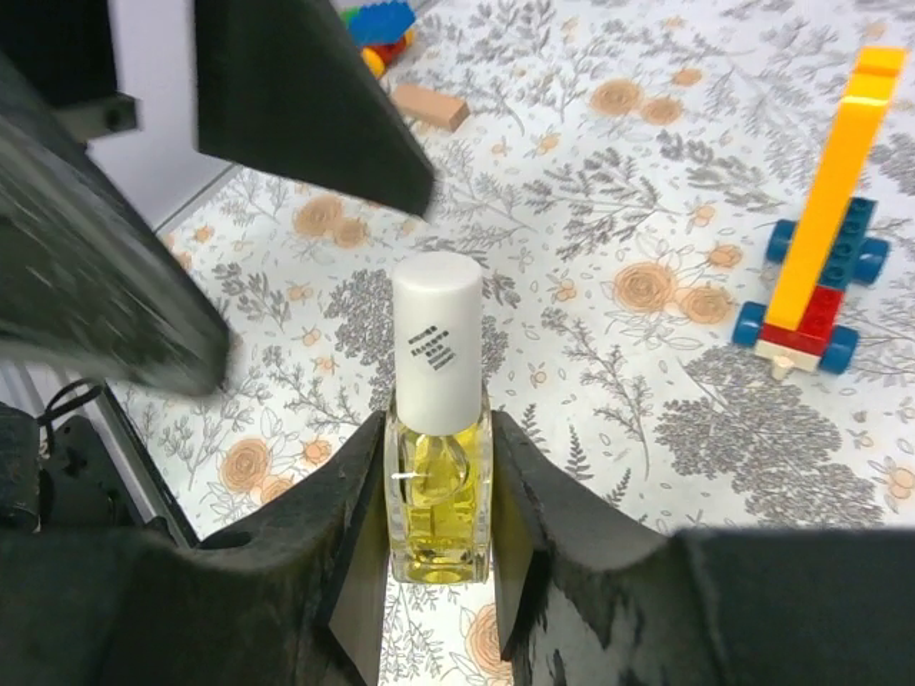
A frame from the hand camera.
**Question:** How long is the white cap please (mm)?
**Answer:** 33 mm

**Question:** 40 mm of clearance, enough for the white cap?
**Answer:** yes

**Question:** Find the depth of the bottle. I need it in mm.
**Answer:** 111 mm

